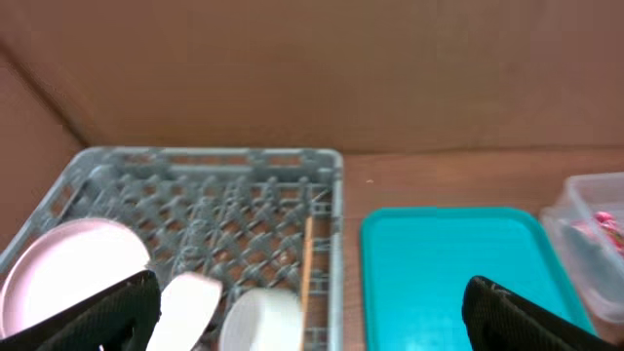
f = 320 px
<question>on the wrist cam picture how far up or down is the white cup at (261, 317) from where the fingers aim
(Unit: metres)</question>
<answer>Offset is 0.226 m down.</answer>
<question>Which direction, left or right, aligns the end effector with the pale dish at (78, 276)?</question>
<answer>Left for the pale dish at (78, 276).</answer>
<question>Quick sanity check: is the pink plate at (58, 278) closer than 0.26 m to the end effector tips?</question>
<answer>no</answer>
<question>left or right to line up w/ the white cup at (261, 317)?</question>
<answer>I'd say left.</answer>
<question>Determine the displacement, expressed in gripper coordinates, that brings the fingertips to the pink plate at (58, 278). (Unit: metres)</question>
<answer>Move the gripper 0.301 m left, 0.200 m down and 0.209 m forward.</answer>
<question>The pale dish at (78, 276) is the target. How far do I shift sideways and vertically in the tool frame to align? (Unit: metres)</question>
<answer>To line the gripper up with the pale dish at (78, 276) in its own frame, it should move 0.292 m left and 0.212 m down.</answer>
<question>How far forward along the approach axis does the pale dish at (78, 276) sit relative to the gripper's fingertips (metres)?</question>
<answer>The pale dish at (78, 276): 0.225 m.</answer>
